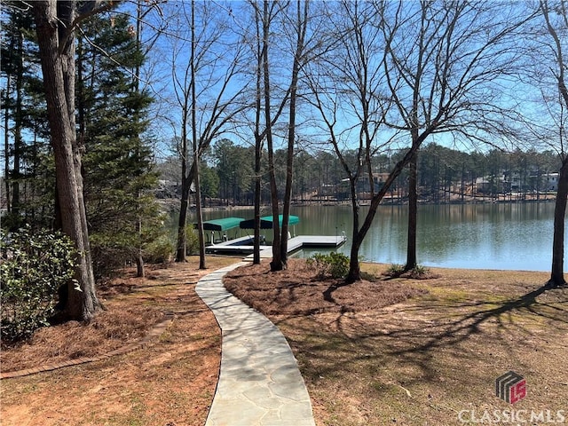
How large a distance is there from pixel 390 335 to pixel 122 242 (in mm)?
5162

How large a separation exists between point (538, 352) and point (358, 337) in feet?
6.45

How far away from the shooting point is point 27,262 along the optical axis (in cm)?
400

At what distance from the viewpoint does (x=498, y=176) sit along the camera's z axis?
226 feet

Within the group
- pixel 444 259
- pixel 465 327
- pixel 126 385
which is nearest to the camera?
pixel 126 385

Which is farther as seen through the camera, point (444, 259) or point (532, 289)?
point (444, 259)

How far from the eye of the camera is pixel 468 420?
2.75m

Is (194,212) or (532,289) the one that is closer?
(532,289)

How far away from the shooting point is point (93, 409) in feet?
9.68

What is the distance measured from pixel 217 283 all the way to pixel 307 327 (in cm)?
428

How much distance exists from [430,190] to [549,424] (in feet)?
239

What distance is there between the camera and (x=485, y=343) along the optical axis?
4453 mm

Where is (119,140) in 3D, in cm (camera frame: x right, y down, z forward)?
(-344, -151, 779)

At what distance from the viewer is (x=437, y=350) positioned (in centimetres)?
417

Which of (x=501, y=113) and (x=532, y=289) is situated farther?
(x=532, y=289)

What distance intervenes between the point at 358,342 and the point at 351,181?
442cm

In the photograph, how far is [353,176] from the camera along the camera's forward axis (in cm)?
827

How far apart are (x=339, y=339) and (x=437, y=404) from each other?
5.55 ft

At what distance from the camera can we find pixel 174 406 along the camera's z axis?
3008 mm

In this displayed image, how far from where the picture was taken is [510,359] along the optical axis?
155 inches

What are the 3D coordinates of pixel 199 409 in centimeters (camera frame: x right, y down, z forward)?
(-67, 155, 295)

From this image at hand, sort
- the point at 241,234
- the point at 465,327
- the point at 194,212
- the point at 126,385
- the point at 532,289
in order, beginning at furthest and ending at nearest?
the point at 194,212 → the point at 241,234 → the point at 532,289 → the point at 465,327 → the point at 126,385

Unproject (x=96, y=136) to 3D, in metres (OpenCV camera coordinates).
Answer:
(-3.81, -1.56, 7.57)
